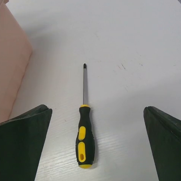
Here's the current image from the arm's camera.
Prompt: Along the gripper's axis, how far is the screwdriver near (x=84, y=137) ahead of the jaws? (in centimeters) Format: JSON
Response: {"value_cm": 2.5}

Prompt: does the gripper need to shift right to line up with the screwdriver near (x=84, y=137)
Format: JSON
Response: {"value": false}

